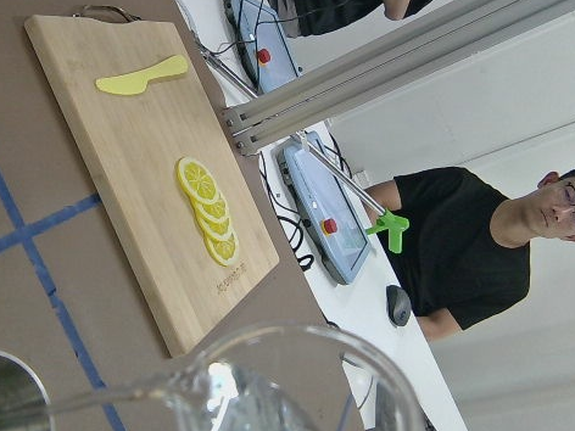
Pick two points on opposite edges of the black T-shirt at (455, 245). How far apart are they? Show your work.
Actual span ≈ 45.5 cm
Opposite edges: (421, 173), (488, 315)
Span in the image = √((488 − 421)² + (315 − 173)²) = 157 px
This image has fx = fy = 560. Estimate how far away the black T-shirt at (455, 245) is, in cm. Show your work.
Depth = focal length × actual span / span in the image = 560 × 45.5 / 157 = 162.3 cm
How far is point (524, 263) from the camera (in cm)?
165.9
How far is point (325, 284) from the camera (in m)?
1.079
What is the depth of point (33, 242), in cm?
42.7
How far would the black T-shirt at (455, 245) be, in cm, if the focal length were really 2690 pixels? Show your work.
Depth = focal length × actual span / span in the image = 2690 × 45.5 / 157 = 779.6 cm
